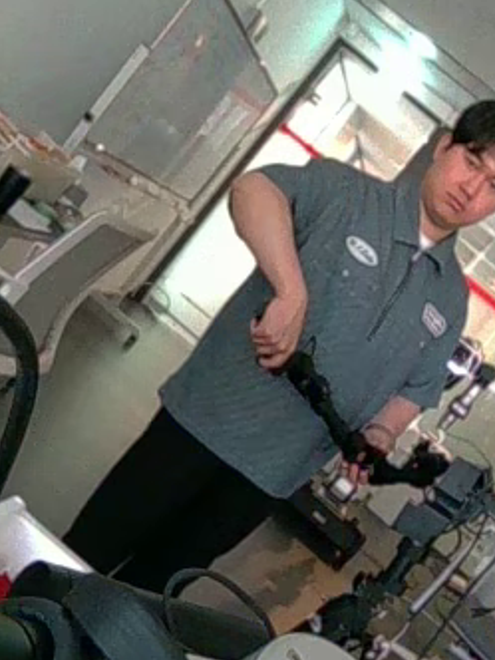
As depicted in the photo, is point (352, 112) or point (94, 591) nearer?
point (94, 591)

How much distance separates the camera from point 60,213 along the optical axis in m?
2.97

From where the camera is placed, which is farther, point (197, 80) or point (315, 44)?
point (315, 44)

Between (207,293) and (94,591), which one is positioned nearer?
(94,591)

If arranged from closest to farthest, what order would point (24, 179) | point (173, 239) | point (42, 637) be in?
point (42, 637) → point (24, 179) → point (173, 239)

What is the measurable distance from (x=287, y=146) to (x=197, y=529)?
450.1 cm

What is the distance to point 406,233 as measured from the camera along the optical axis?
158.9 centimetres

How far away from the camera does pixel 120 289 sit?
224.08 inches

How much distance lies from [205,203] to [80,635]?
5610 millimetres

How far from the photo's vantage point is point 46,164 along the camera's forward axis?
2.68 metres

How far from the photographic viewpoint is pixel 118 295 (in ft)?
18.78

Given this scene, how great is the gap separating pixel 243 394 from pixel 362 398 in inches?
10.09

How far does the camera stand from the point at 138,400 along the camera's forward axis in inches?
186.38

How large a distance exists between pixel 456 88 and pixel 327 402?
424.4 cm

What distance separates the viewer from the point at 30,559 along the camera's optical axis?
0.76 m

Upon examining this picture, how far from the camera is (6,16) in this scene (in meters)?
3.04

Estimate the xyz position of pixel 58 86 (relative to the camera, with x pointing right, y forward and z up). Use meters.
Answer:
(-0.817, 3.550, 1.056)

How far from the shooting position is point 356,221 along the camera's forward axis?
1.56m

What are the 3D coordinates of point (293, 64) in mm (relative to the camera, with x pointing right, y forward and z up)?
(317, 5418, 1792)

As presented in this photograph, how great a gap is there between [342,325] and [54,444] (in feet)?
7.36

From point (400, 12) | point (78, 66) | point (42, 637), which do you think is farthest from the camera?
point (400, 12)

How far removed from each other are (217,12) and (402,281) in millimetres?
2733

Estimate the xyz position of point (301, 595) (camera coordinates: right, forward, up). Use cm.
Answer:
(25.3, 360.3, -126.0)
